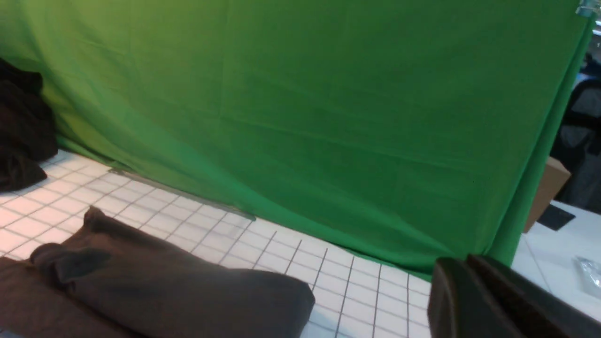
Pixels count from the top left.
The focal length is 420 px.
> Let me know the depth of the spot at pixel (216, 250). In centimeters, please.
67.3 centimeters
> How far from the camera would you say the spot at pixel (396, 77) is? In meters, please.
0.644 meters
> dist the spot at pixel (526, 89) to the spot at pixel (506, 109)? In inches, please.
1.4 inches
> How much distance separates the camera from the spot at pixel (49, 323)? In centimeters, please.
43.2 centimeters
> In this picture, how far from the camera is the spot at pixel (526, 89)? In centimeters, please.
61.5 centimeters
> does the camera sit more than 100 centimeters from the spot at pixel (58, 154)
no
